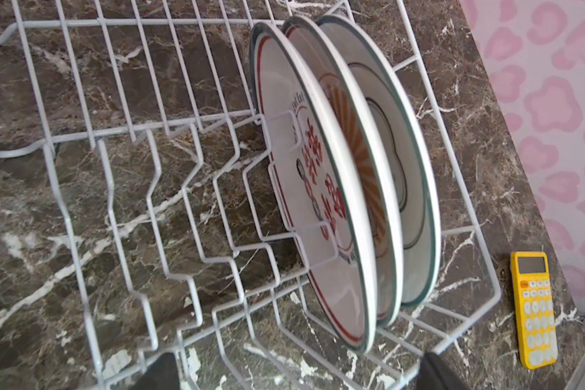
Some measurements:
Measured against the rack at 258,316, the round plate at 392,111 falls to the right in the image.
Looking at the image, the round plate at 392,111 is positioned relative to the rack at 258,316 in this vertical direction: up.
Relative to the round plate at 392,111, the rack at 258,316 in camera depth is farther.
